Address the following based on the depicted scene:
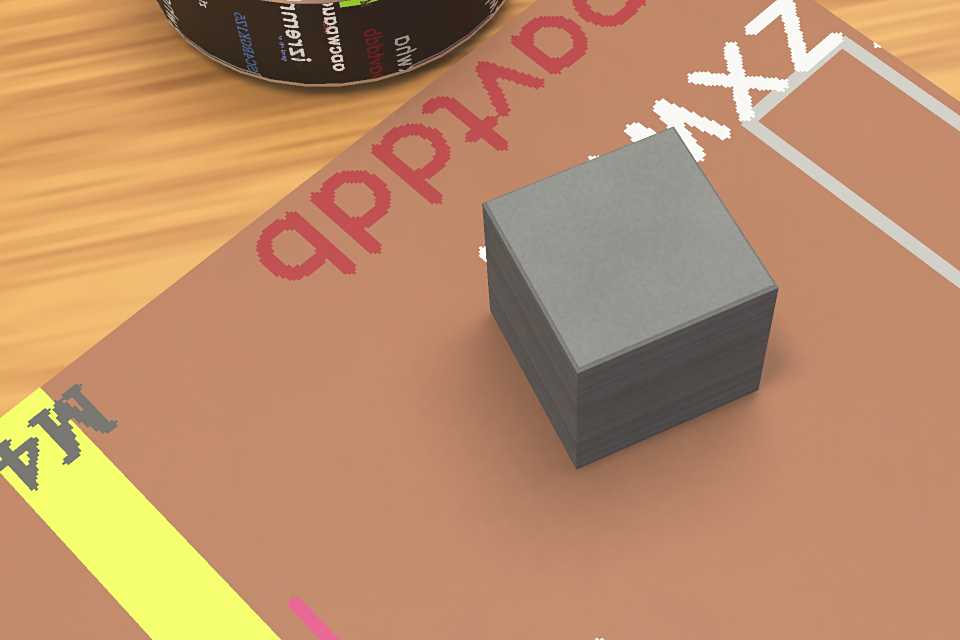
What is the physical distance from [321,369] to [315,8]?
0.233 feet

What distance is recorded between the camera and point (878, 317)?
1.094 feet

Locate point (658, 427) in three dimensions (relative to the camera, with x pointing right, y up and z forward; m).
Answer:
(0.033, -0.020, 0.320)

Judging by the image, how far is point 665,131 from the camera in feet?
1.021

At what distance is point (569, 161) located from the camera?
35.5 centimetres

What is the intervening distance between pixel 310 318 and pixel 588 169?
0.217 feet

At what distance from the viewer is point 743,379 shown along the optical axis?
31.9 centimetres

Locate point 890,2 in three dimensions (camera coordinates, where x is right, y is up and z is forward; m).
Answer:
(0.088, 0.068, 0.373)

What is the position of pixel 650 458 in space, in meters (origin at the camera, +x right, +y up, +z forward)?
(0.031, -0.025, 0.320)

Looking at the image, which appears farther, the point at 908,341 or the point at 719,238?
the point at 908,341

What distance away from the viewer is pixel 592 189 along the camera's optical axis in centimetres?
30.5

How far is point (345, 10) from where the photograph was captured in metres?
0.343

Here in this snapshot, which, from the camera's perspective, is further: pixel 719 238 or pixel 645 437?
pixel 645 437

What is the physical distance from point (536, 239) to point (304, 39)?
0.079m

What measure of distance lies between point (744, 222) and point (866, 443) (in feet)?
0.173

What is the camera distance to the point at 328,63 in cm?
35.6

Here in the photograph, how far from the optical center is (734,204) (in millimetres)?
348

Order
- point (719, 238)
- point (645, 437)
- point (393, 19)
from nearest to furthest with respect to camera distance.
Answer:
point (719, 238), point (645, 437), point (393, 19)

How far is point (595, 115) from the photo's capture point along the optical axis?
0.361m

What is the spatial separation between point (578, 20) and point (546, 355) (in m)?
0.099

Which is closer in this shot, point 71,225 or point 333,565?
point 333,565

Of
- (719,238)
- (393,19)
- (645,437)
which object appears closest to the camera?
(719,238)

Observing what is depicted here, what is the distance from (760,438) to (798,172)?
0.061m
